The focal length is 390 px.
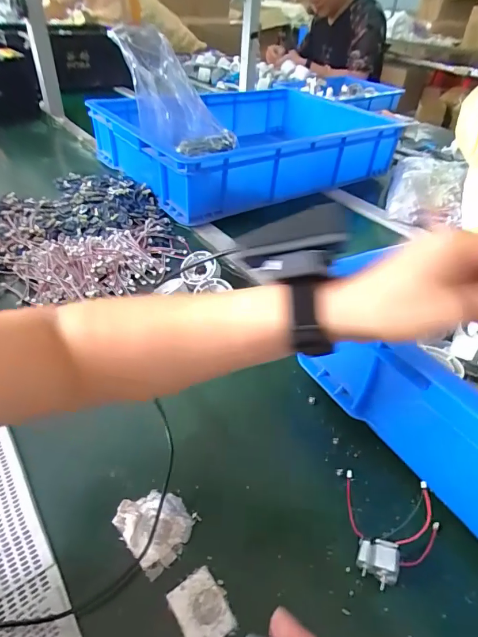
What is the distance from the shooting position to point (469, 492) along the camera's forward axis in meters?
0.321

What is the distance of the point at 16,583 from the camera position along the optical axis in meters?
0.302

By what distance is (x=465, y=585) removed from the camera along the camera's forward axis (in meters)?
0.311

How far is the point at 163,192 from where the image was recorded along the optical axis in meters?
0.719

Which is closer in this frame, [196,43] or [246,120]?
[246,120]

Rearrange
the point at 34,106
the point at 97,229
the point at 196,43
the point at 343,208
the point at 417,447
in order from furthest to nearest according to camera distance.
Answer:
the point at 196,43, the point at 34,106, the point at 343,208, the point at 97,229, the point at 417,447

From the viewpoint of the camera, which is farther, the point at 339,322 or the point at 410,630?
the point at 410,630

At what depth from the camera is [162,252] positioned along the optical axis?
636 mm

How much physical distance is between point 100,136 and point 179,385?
0.764 meters

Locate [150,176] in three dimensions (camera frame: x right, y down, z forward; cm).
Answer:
(-18.2, -29.0, 79.8)

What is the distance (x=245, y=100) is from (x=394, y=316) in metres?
1.039

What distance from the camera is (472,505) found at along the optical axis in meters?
0.321

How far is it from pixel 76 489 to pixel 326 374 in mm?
289

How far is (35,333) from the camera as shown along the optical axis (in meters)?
0.259

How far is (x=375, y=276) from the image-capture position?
220mm

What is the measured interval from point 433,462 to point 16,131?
1205mm

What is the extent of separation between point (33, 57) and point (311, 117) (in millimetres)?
778

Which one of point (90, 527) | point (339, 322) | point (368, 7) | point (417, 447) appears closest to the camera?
point (339, 322)

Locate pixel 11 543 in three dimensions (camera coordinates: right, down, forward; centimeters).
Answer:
(-18.6, 18.5, 32.0)

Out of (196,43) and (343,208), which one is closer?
(343,208)

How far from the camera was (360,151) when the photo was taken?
87.0 centimetres

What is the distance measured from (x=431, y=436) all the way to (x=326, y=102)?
1.042 m

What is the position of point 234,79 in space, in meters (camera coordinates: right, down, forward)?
(-0.021, -1.037, 1.692)
